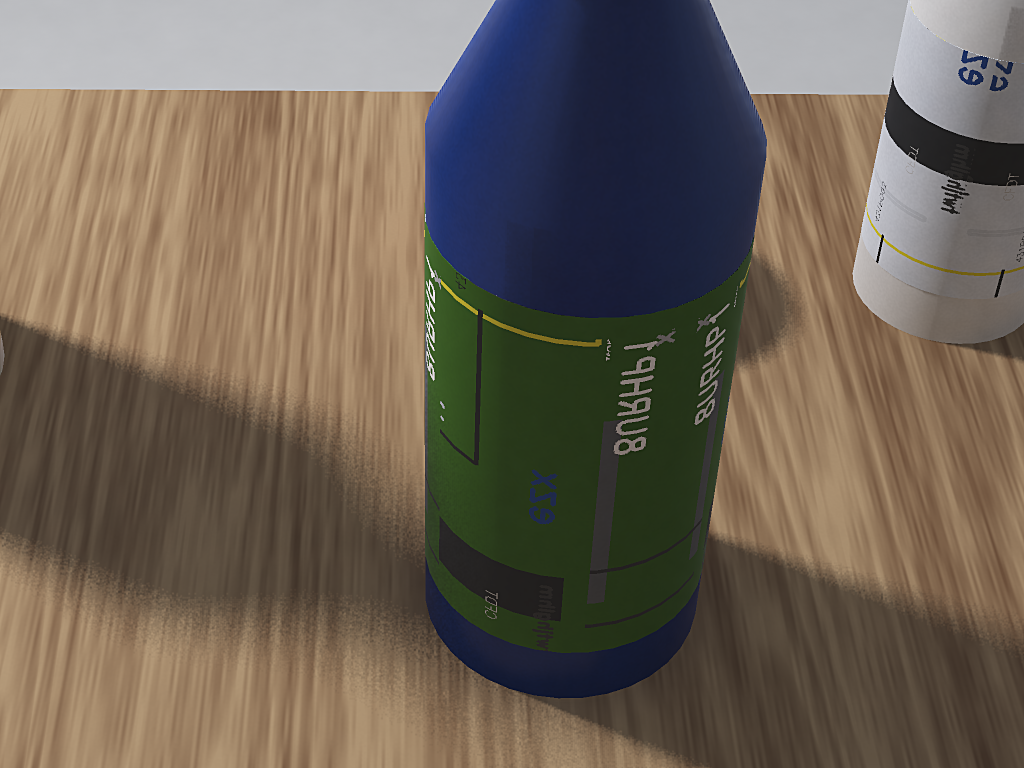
Along the camera's viewing axis, the spot at 936,611 is 40cm out.
From the look of it, the spot at 650,560 is 35cm from the camera.
From the look of it, the spot at 559,28 is 28cm from the camera.
The distance from the camera to the spot at 776,59 exceeds that to the spot at 446,343 by 165cm.
Looking at the spot at 474,13 and the spot at 685,361, what sits nearer the lens is the spot at 685,361.
